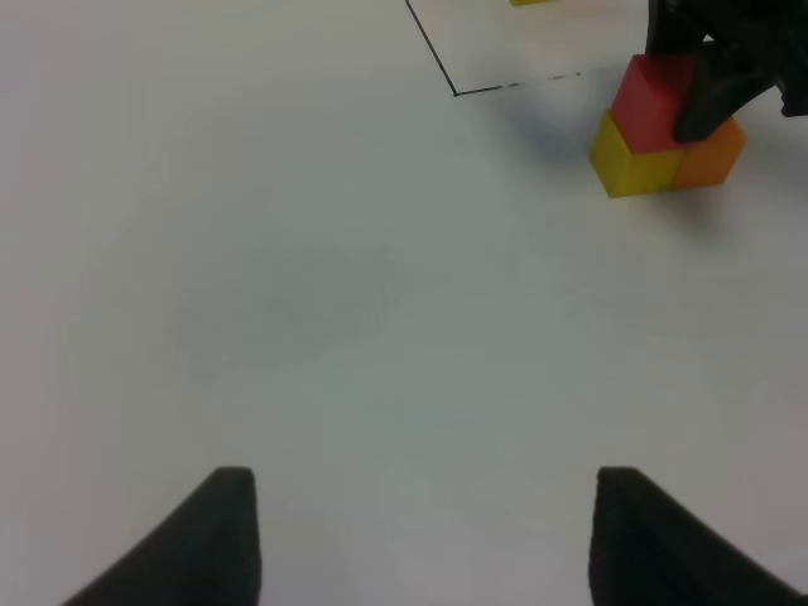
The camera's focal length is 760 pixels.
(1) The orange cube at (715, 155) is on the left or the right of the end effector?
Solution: I'd say right.
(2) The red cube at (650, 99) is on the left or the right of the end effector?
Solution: I'd say right.
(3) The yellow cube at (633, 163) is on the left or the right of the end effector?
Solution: I'd say right.
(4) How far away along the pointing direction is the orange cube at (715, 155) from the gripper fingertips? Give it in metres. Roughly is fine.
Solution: Approximately 0.36 metres.
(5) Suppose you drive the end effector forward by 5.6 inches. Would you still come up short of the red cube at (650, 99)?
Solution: yes
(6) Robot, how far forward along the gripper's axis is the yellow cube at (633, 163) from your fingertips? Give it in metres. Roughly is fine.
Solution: Roughly 0.35 metres.
